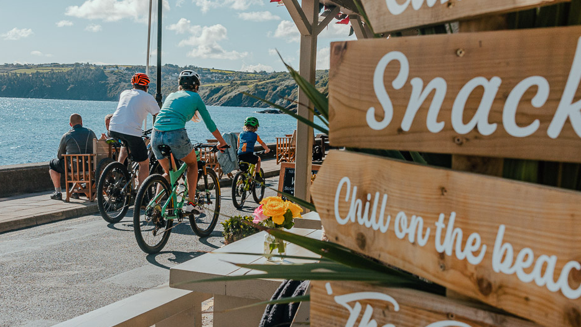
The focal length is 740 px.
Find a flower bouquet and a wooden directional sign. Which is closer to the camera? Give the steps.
Flower bouquet: pixel (274, 220), depth ≈ 288.1 cm
Wooden directional sign: pixel (515, 246), depth ≈ 128.1 cm
Compare the depths: 128.1 < 288.1
Answer: wooden directional sign
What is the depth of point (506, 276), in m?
1.29
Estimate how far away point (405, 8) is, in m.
1.47
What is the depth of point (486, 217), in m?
1.31
